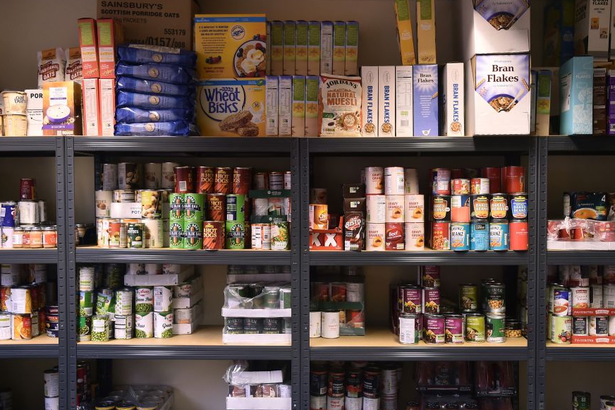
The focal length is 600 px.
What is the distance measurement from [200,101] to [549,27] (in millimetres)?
1930

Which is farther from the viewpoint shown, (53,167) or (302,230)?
(53,167)

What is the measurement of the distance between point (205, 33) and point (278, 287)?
1.34 meters

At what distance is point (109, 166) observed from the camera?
3.17m

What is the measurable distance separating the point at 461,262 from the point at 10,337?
230 centimetres

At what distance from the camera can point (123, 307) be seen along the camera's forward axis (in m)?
3.04

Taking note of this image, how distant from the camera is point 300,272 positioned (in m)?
2.90

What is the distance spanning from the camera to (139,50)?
116 inches

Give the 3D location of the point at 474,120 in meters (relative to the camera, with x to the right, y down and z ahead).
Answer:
(0.78, -0.40, 2.78)

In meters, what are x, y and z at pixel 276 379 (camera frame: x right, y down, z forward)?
(-0.16, 0.88, 2.98)

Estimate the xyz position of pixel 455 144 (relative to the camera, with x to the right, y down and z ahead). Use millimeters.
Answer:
(709, -289, 2833)

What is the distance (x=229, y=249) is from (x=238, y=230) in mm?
104

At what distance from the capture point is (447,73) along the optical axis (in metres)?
2.89

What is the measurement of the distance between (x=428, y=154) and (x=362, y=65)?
0.64 m

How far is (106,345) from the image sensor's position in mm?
2968

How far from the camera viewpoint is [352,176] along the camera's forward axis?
3.42 m

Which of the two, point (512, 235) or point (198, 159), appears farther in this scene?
point (198, 159)

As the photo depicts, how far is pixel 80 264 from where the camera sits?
3.09 metres

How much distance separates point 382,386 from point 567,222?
126 cm

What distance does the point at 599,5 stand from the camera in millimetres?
2933

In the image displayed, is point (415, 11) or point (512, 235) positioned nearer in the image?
point (512, 235)
